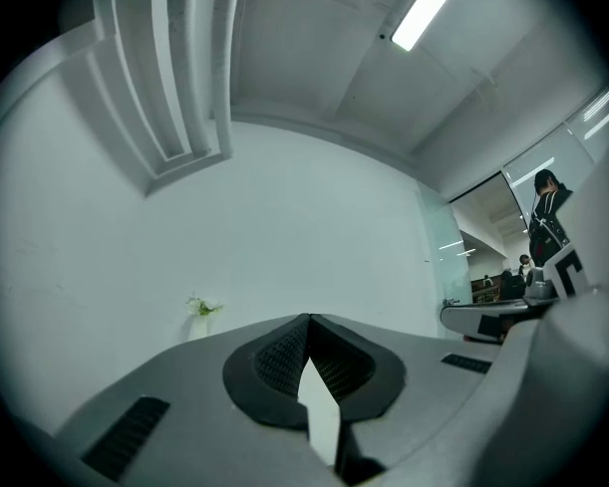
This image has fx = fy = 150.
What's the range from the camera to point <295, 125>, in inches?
59.4 inches or so.

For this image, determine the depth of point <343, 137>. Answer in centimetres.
It's about 169.6 centimetres away.

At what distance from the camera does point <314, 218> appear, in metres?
It's 1.015 metres away.

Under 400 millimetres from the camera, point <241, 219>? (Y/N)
N.

